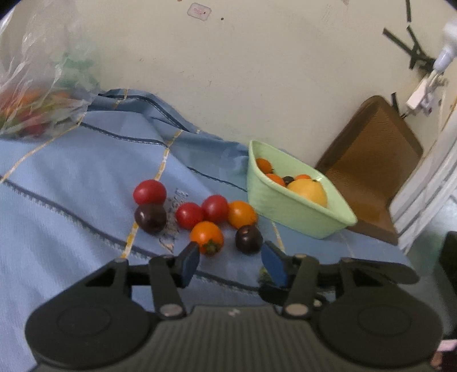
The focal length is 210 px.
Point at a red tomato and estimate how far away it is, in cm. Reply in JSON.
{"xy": [149, 192], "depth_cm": 17.9}
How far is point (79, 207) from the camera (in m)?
0.149
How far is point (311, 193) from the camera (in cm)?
26.8
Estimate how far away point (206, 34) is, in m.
0.264
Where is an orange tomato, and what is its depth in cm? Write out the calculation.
Pixel: (206, 236)
Edge pixels: (197, 224), (219, 251)
Size in pixels = sqrt((219 - 197)^2 + (251 - 224)^2) = 35 px
Actual size: about 2.9 cm
Depth = focal length * actual size / size in pixels = 210 * 2.9 / 35 = 17.4 cm
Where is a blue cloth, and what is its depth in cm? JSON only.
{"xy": [71, 177], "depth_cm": 16.6}
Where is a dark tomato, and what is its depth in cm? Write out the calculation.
Pixel: (248, 239)
Edge pixels: (246, 225), (251, 254)
Size in pixels = sqrt((251 - 246)^2 + (254 - 225)^2) = 29 px
Actual size: about 2.8 cm
Depth = focal length * actual size / size in pixels = 210 * 2.8 / 29 = 20.3 cm
